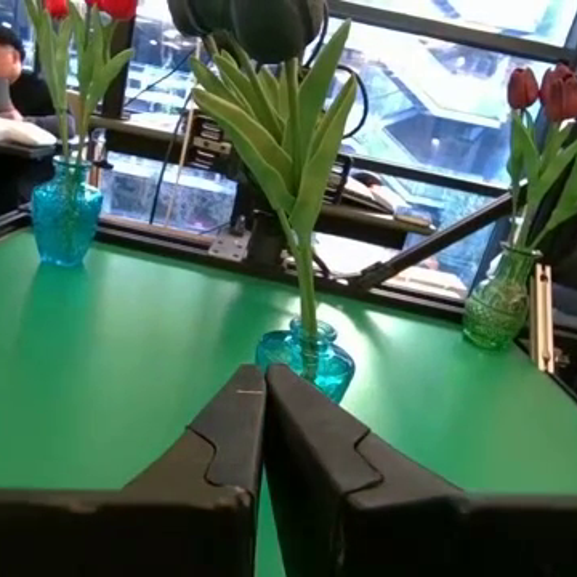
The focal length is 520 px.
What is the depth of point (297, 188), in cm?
33.3
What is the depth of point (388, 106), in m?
2.762
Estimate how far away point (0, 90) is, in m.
2.334
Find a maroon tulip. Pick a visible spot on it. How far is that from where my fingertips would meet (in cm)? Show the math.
Where the fingertips would meet: pixel (265, 384), depth ≈ 11.0 cm
Maroon tulip: pixel (563, 96), depth ≈ 55.8 cm
Forward = object depth - fingertip depth = 55.8 - 11.0 = 44.8 cm
Right of the fingertips ≈ 36.6 cm
Down from the fingertips ≈ -23.3 cm
Straight-line distance = sqrt(forward^2 + right^2 + down^2) = sqrt(44.8^2 + 36.6^2 + (-23.3)^2) = 62.4 cm
